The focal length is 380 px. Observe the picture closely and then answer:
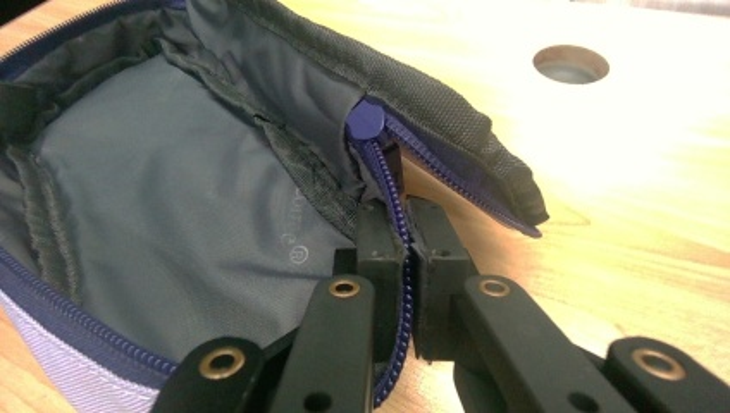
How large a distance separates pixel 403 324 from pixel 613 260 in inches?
5.71

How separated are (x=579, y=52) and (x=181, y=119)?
0.892 feet

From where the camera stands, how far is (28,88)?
7.24 inches

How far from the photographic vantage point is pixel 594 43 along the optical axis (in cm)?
27.4

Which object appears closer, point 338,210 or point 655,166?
point 338,210

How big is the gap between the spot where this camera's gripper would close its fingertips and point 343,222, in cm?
4.7

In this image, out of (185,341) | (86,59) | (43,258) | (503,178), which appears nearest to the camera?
(503,178)

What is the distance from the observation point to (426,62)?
0.282 metres

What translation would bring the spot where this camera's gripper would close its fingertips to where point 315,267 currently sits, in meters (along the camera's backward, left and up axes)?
(-0.037, 0.028, -0.018)

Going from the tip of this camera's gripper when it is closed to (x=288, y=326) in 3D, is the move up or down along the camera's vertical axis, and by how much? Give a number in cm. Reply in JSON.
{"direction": "down", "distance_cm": 3.6}

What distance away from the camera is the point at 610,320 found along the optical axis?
0.161 meters

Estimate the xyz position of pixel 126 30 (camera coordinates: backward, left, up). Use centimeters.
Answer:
(-19.9, 12.7, 9.4)

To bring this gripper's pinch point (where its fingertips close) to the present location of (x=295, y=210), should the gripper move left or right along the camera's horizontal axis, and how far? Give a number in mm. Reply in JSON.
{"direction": "left", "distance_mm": 39}

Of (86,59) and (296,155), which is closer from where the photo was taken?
(296,155)

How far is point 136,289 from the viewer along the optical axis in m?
0.146

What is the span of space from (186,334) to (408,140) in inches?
3.93

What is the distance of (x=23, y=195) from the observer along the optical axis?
0.176 meters

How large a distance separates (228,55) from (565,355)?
19.2cm

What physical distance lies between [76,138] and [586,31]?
1.139ft

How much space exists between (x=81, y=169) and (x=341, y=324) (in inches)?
7.49

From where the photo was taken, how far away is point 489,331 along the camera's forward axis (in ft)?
0.194

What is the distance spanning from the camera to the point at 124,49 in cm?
20.4

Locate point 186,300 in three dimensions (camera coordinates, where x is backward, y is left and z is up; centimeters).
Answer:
(-14.0, 6.7, -3.6)

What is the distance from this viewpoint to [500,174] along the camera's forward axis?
0.105m

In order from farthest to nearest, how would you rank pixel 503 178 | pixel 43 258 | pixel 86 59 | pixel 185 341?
pixel 86 59
pixel 43 258
pixel 185 341
pixel 503 178

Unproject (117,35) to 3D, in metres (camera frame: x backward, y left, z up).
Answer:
(-0.198, 0.132, 0.091)

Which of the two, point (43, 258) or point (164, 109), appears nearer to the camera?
point (43, 258)
